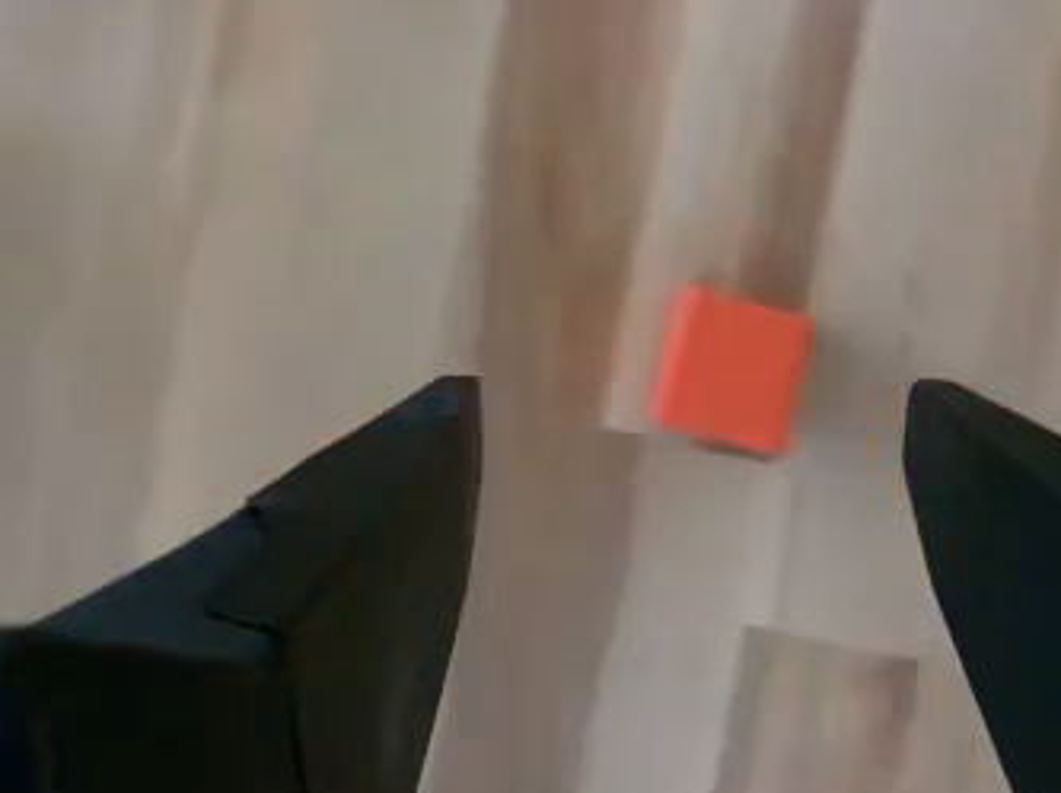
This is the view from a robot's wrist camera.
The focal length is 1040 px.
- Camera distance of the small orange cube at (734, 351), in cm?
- 22.5 cm.
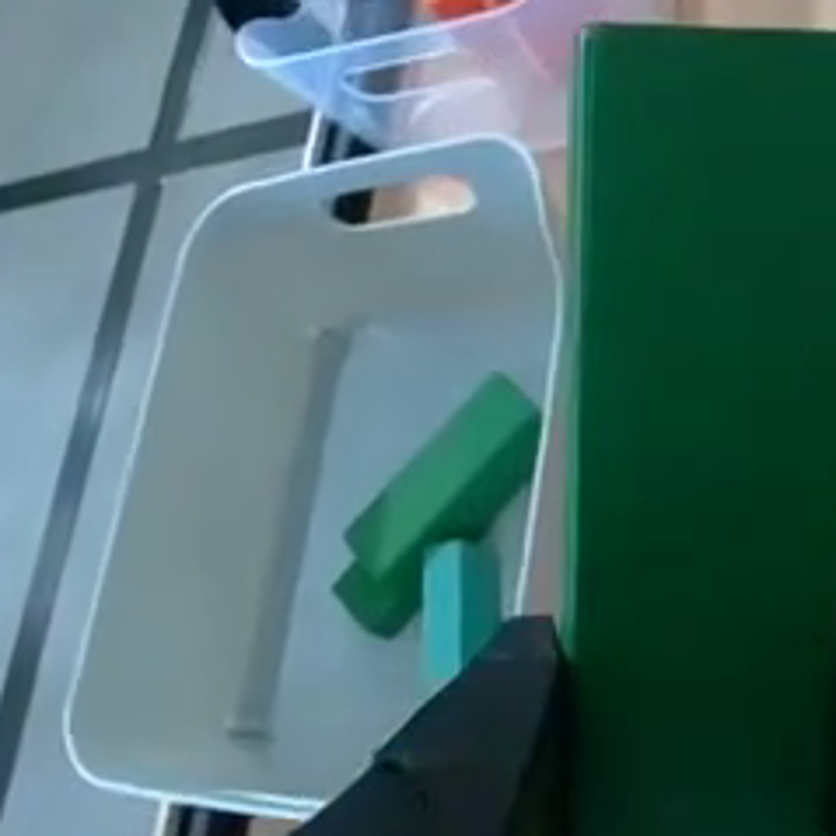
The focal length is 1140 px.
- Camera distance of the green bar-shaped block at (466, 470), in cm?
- 35.8 cm.
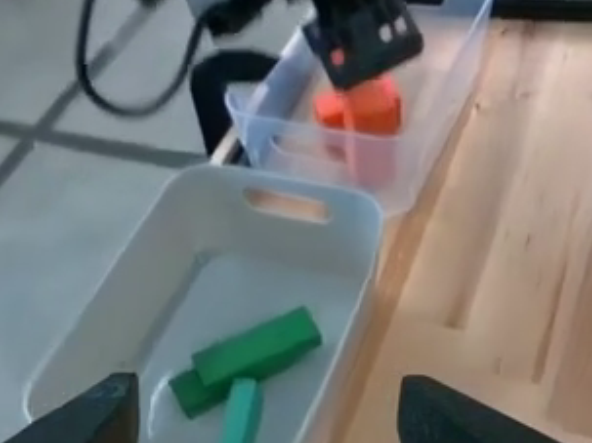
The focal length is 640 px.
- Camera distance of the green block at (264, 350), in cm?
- 37.0 cm.
